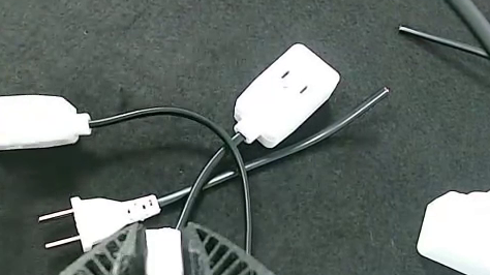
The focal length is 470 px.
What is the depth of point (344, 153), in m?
0.240
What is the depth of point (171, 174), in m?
0.228
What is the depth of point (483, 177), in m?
0.241
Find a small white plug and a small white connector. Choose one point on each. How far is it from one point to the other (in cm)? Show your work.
Small white plug: pixel (99, 218), depth ≈ 20.5 cm
Small white connector: pixel (24, 121), depth ≈ 19.5 cm
Gap across the image ≈ 5.1 cm
Depth gap = 20.5 − 19.5 = 1.0 cm
Straight-line distance = √(gap across the image² + depth gap²) = √(5.1² + 1.0²) = 5.2 cm
